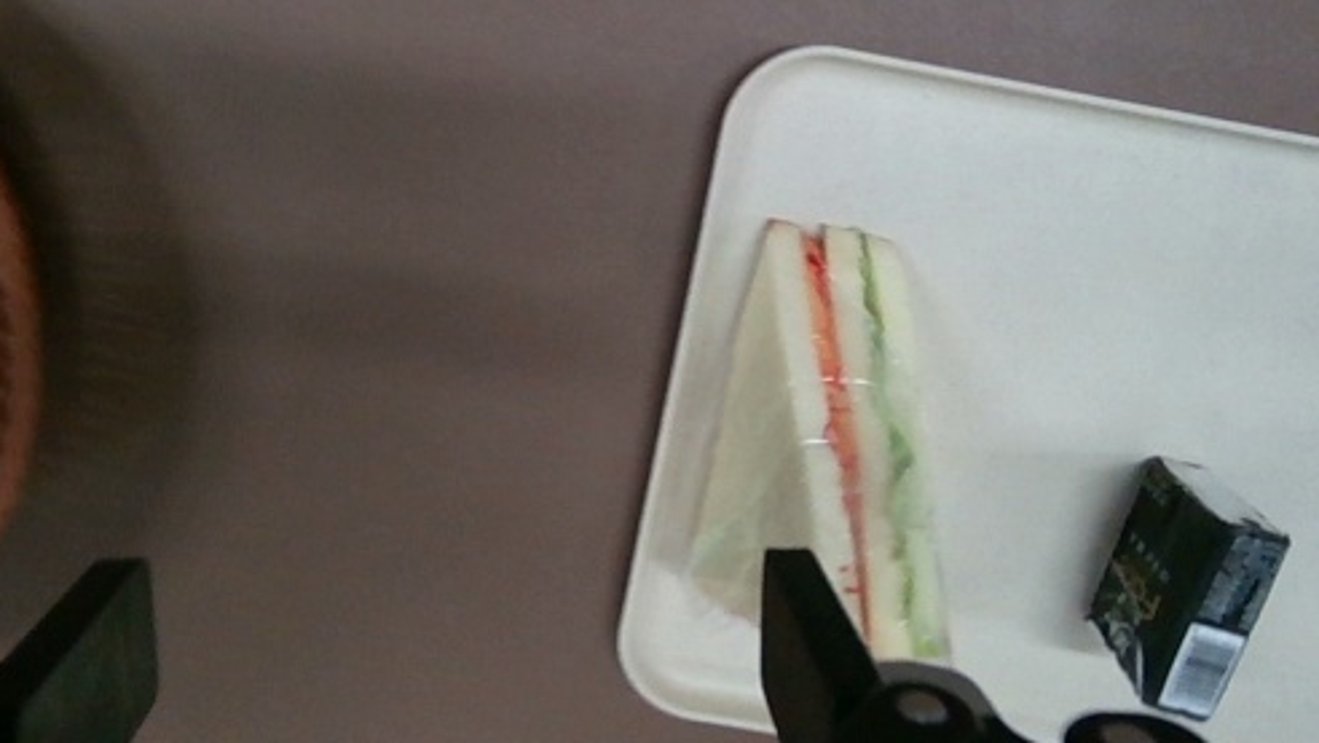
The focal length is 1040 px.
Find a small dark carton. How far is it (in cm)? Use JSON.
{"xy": [1186, 583], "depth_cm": 35.1}
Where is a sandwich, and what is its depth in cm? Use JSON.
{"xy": [848, 446], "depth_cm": 30.1}
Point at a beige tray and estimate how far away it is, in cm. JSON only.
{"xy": [1132, 234], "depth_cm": 37.8}
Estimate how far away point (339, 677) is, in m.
0.43
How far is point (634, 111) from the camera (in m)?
0.38
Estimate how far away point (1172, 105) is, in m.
0.37
